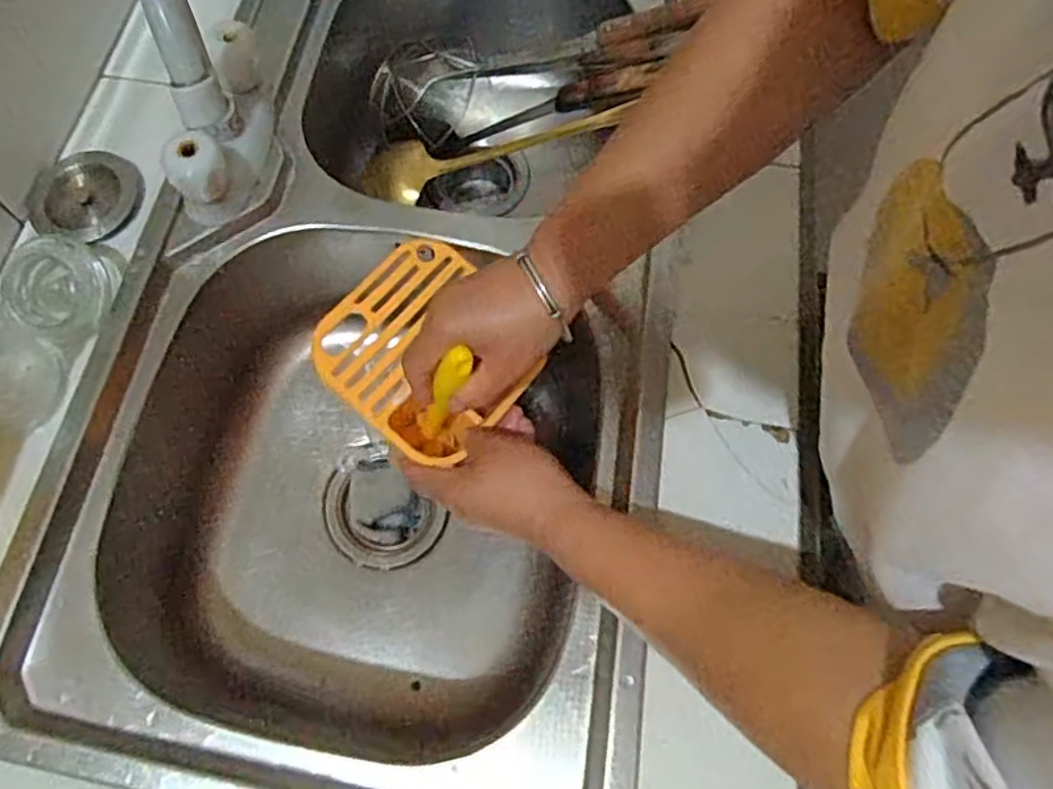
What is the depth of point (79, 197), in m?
0.58
